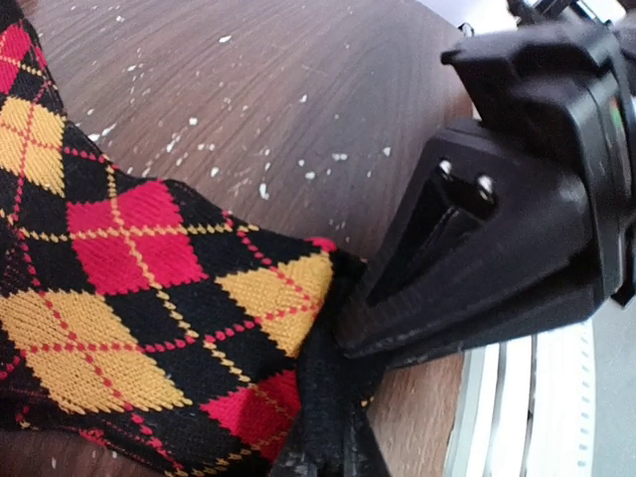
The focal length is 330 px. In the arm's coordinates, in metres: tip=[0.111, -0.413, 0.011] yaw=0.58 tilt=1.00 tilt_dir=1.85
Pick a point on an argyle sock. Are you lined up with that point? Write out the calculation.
Argyle sock: at (157, 315)
Where the gripper would land, going straight down: (319, 418)
Offset right in the image ~ -0.053 m
Offset up in the image ~ 0.024 m
Image right, in the arm's axes = (cos(yaw), sin(yaw)) = (cos(0.58), sin(0.58)) = (0.836, 0.548)
Image up, in the arm's axes = (-sin(yaw), cos(yaw)) = (-0.548, 0.836)
Move = offset right * image right + offset up * image up = -0.053 * (0.836, 0.548) + 0.024 * (-0.548, 0.836) = (-0.057, -0.009) m
Target = tip + move = (0.111, -0.413) + (-0.057, -0.009) = (0.054, -0.422) m
Length of the move = sqrt((-0.057)**2 + (-0.009)**2) = 0.058 m
Lined up (within 0.02 m)? 0.058 >= 0.02, so no
